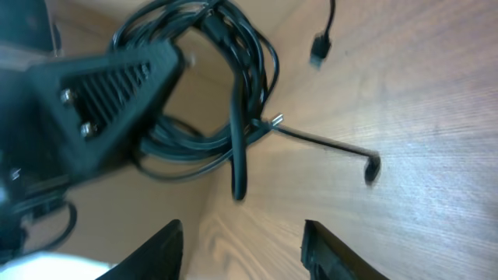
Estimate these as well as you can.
You're trying to reach the plug. Move left or right?
=> Right
How much farther forward along the approach axis is the plug than the fingertips?
=> 146 millimeters
For pointing straight at the plug, is the needed shift up or down in the camera frame?
=> Up
